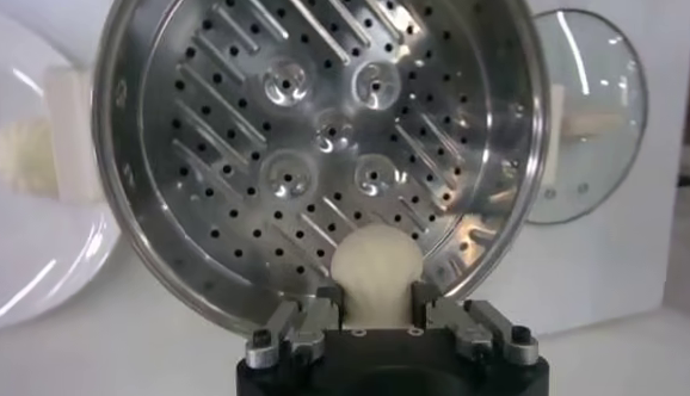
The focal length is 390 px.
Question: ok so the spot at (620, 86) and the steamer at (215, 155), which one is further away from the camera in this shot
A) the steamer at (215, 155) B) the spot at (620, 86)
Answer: B) the spot at (620, 86)

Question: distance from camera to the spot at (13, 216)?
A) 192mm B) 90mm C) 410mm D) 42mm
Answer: C) 410mm

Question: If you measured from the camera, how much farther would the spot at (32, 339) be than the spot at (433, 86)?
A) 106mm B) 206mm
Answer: A) 106mm

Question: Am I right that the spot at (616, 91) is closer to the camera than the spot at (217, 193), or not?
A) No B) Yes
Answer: A) No

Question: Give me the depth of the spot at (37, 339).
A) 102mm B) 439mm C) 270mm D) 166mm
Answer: B) 439mm

